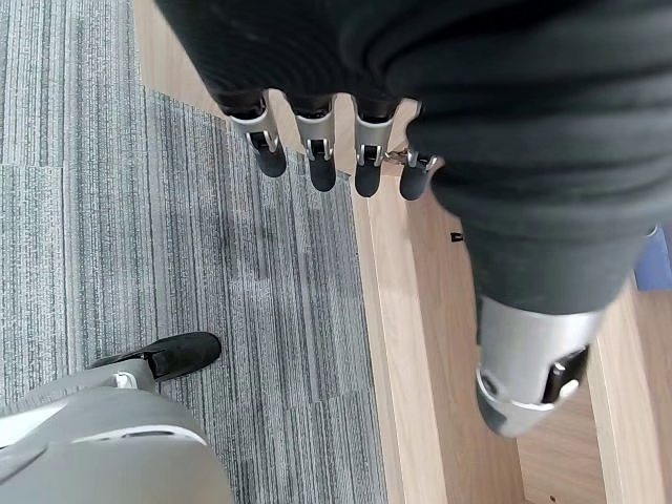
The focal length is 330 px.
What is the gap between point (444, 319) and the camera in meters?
0.72

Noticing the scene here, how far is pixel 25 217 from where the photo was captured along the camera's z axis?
1.542ft

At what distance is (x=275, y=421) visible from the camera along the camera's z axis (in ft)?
1.95

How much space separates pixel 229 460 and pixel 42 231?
0.45 meters

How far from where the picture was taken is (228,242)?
59.9cm

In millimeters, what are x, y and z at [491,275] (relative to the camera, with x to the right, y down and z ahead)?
(29, 1, 65)

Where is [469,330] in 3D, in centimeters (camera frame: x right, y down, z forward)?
(28.5, 13.6, 74.5)

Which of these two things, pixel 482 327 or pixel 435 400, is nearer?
pixel 482 327

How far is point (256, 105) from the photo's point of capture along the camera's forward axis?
0.378 feet

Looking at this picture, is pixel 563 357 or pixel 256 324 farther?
pixel 256 324

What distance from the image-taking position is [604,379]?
0.33 meters

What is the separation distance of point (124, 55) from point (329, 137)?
0.62m

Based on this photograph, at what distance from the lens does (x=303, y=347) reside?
0.64 metres

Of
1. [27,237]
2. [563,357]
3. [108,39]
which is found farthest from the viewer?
[108,39]

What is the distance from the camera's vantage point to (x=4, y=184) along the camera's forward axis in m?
0.46

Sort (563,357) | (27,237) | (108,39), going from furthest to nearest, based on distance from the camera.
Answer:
(108,39)
(27,237)
(563,357)

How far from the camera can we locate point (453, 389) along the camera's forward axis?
0.70 meters

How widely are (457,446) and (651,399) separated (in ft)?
1.36

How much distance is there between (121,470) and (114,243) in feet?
1.53

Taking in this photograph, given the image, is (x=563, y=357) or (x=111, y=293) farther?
(x=111, y=293)

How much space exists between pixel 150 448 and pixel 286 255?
0.49 metres

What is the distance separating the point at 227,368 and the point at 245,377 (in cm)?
3.6

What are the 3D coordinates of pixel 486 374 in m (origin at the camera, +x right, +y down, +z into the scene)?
(0.035, 0.026, 0.081)
